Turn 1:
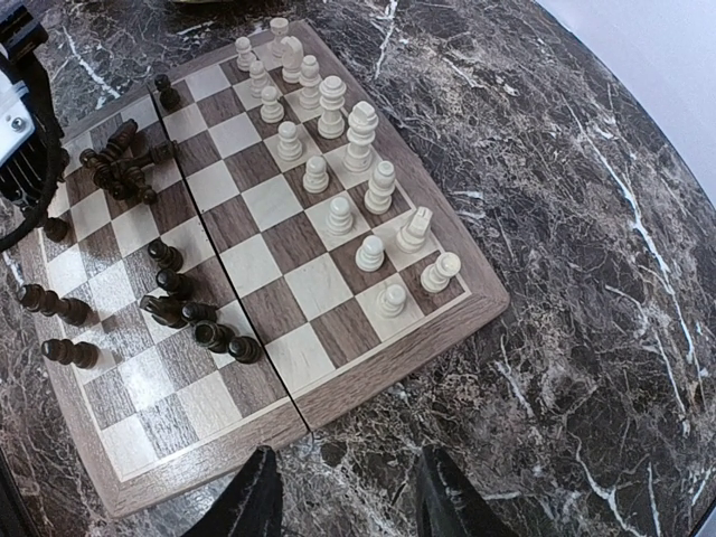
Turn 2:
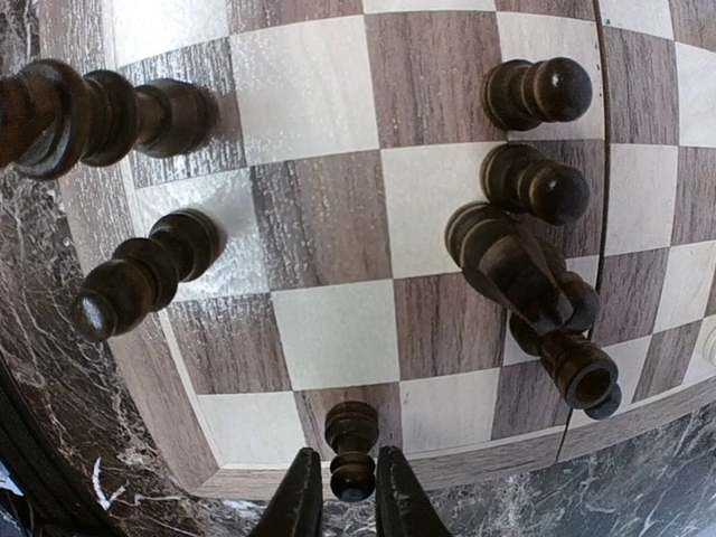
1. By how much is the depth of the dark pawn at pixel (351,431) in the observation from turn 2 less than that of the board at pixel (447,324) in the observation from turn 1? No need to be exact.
5 inches.
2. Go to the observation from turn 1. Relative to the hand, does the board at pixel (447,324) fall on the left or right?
Right.
